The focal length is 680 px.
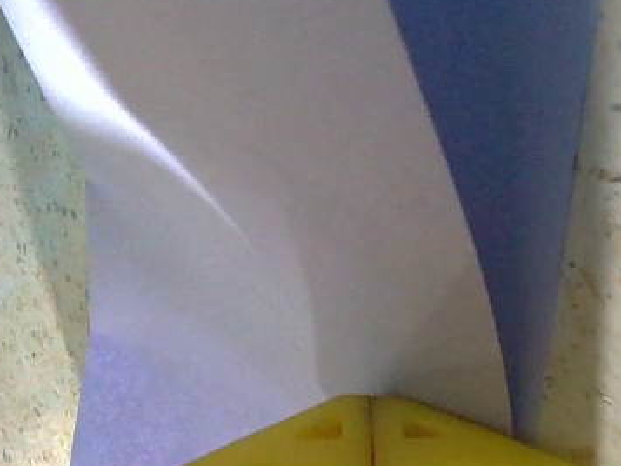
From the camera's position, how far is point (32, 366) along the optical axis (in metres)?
0.20

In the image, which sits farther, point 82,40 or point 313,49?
point 82,40

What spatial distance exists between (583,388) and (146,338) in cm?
8.9

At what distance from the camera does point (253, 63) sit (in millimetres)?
90

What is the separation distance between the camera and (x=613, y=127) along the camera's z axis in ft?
0.20

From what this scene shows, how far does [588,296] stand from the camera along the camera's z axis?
6.8 cm

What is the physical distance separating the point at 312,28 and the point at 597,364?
5.0 centimetres

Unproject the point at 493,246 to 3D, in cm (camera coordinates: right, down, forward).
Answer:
(2.0, 0.1, 7.2)

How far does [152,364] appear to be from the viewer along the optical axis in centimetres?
13.8

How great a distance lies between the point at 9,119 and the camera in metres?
0.17

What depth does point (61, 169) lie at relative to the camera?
0.16 meters

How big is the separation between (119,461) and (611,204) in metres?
0.13

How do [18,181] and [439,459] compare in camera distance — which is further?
[18,181]

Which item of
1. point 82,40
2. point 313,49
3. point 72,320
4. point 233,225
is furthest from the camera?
point 72,320

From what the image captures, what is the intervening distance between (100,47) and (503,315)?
0.278ft

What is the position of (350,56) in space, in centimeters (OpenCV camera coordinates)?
(0.5, -2.1, 7.8)

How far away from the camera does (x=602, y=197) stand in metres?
0.06

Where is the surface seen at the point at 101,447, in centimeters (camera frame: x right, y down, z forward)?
(-4.8, 5.0, 16.7)

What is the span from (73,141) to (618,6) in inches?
4.43

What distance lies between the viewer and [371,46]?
0.07 metres

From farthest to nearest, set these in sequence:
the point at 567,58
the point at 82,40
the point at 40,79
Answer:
the point at 40,79 → the point at 82,40 → the point at 567,58

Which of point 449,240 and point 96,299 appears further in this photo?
point 96,299
